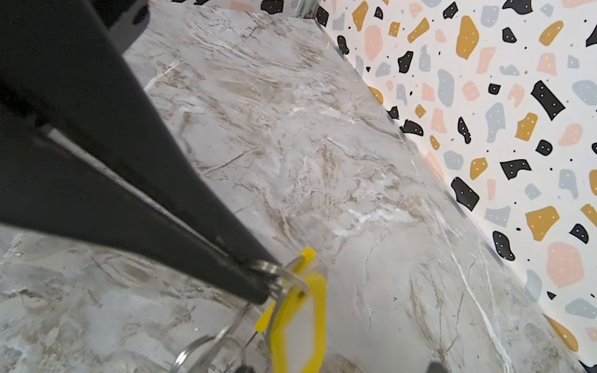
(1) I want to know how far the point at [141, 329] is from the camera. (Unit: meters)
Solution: ~0.341 meters
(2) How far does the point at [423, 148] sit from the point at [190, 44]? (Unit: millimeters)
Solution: ~434 millimeters
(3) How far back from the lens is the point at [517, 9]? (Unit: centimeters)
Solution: ~51.7 centimeters
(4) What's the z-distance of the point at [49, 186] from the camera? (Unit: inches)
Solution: ~2.9 inches
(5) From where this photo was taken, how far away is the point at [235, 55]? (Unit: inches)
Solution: ~25.2 inches
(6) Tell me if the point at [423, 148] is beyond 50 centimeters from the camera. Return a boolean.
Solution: True
